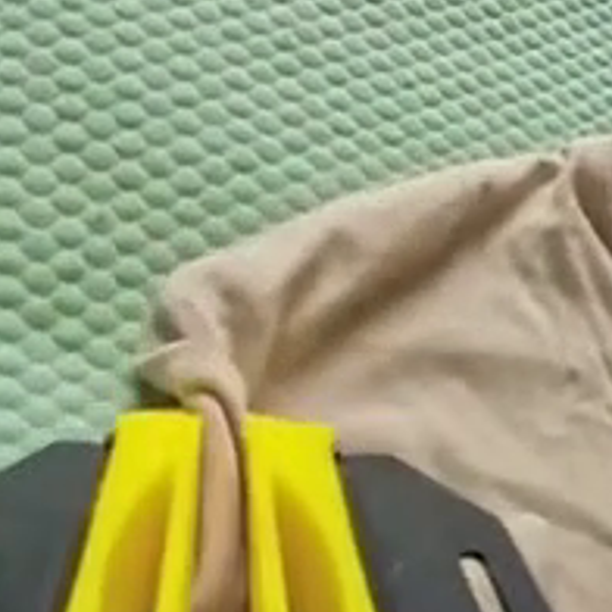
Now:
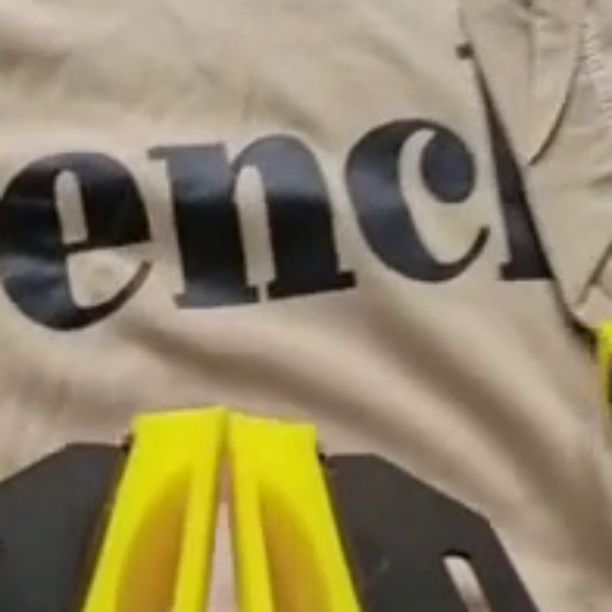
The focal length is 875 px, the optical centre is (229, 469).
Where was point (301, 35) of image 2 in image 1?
out of view
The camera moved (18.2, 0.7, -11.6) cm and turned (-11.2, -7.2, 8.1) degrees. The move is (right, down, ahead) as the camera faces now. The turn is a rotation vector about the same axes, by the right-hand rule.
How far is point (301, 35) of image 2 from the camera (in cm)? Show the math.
Same point in image 1: out of view, so can't triangulate
Depth ≈ 30.9 cm
